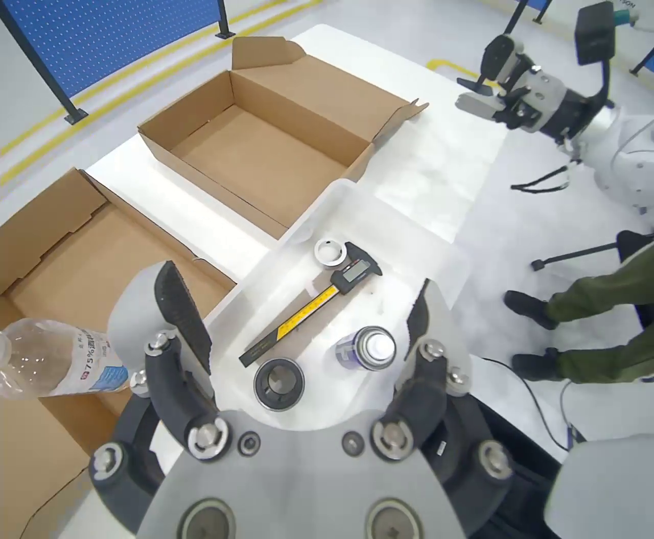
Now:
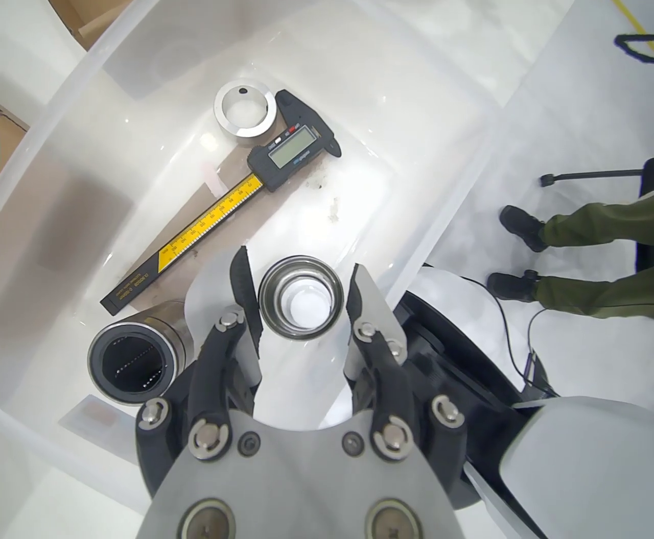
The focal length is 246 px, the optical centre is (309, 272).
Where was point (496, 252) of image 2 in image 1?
[514, 335]
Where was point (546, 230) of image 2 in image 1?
[551, 308]
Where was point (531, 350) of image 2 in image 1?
[569, 425]
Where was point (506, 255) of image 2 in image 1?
[524, 336]
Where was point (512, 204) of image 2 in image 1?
[512, 289]
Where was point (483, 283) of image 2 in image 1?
[507, 364]
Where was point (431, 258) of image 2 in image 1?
hidden
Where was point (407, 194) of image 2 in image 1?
[408, 286]
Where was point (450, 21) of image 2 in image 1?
[416, 189]
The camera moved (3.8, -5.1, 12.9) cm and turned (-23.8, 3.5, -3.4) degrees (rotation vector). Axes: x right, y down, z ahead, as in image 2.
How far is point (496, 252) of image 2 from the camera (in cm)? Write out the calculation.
Match in image 1: (514, 335)
Lens distortion: too large to triangulate
Depth ≈ 105.5 cm
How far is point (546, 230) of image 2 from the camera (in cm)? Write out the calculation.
Match in image 1: (551, 308)
Lens distortion: too large to triangulate
Depth ≈ 93.7 cm
